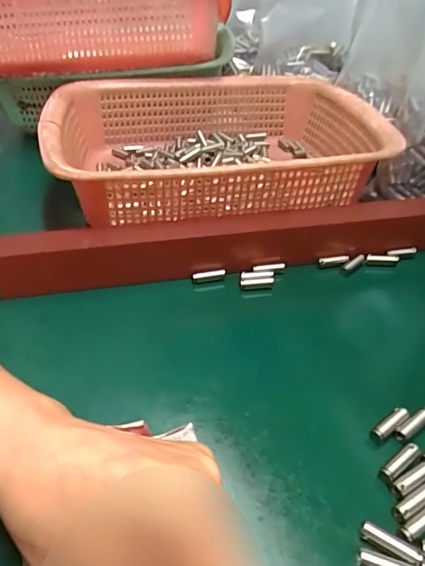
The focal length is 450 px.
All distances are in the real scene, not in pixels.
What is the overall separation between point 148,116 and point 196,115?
5.4 centimetres

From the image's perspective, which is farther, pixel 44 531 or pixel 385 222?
pixel 385 222

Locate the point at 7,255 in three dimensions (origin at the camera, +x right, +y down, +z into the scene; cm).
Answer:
(-13.7, -1.8, 29.9)

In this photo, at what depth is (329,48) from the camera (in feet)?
1.64

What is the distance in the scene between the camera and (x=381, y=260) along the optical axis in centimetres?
35.9

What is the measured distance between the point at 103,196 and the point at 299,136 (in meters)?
0.29

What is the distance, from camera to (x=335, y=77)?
51.7 centimetres

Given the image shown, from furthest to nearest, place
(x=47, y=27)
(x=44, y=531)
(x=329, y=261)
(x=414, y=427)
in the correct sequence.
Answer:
(x=47, y=27) → (x=329, y=261) → (x=414, y=427) → (x=44, y=531)

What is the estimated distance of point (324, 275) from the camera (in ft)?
1.18

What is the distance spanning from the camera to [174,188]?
1.106 ft

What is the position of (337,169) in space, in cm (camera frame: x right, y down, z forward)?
(9.9, -9.1, 35.7)

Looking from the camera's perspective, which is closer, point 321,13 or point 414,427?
point 414,427

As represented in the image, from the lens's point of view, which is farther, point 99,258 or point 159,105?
point 159,105

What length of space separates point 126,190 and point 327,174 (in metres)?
0.16

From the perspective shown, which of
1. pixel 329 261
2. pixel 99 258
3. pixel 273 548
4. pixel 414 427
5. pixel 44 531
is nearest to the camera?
pixel 44 531

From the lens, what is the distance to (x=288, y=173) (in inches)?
13.74

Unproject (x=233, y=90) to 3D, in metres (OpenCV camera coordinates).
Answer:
(0.023, -0.214, 0.496)

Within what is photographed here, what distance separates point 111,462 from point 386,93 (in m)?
0.44

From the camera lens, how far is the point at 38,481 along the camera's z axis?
0.16 metres

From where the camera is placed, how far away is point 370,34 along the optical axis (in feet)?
1.58

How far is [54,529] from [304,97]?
1.578ft

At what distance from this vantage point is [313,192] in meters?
0.37

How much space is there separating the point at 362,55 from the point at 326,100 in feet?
0.27
